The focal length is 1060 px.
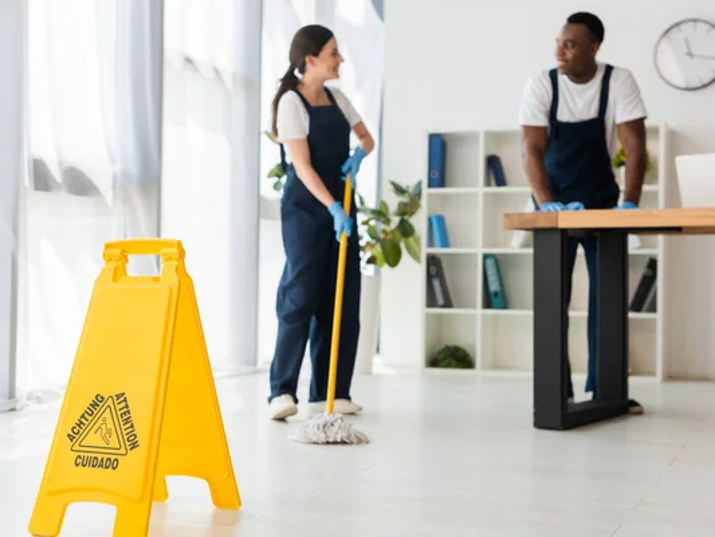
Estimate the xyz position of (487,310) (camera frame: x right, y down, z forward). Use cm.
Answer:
(65, 21, 525)

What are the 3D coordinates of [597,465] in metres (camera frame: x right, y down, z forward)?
(0.58, 0.47, 2.55)

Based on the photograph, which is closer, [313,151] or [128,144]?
[313,151]

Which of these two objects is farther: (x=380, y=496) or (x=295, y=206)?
(x=295, y=206)

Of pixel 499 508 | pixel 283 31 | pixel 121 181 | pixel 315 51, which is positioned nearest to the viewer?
pixel 499 508

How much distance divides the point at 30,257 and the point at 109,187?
19.0 inches

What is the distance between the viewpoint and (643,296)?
500 centimetres

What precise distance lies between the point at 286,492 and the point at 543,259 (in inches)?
53.1

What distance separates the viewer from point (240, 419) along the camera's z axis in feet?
11.0

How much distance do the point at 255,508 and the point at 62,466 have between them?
407 mm

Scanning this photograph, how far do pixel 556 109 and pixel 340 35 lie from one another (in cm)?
243

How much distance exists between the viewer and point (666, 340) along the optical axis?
5102 millimetres

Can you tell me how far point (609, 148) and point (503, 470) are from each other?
5.24ft

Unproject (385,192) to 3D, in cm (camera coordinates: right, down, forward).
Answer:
(15, -40, 564)

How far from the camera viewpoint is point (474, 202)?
5.52 metres

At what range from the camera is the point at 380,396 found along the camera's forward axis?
4.12m

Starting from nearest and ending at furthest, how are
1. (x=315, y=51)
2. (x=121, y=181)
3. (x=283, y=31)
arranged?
1. (x=315, y=51)
2. (x=121, y=181)
3. (x=283, y=31)

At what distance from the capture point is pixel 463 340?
5528 mm

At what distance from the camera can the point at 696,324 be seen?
5088 millimetres

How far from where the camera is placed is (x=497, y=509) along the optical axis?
2.02 meters

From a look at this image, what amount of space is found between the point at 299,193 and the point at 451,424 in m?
0.87

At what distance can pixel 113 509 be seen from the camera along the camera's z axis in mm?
1992
